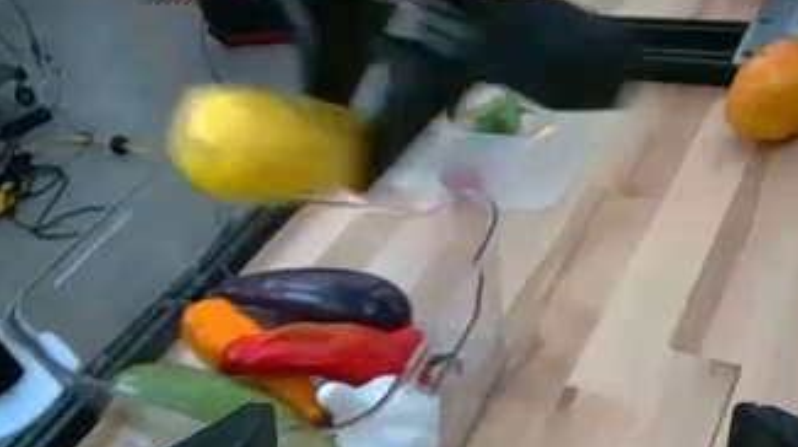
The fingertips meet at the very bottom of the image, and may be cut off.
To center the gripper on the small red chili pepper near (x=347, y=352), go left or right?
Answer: Confirmed: left.
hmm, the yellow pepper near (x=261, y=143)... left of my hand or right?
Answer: Left.
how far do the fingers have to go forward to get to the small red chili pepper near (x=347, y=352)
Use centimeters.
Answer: About 31.5 centimeters, forward only.
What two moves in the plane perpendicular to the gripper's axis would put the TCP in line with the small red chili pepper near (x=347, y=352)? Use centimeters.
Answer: Move the gripper 6.0 centimeters left and 12.7 centimeters down.
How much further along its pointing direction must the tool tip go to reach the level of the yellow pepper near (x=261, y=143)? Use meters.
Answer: Still 0.192 meters.
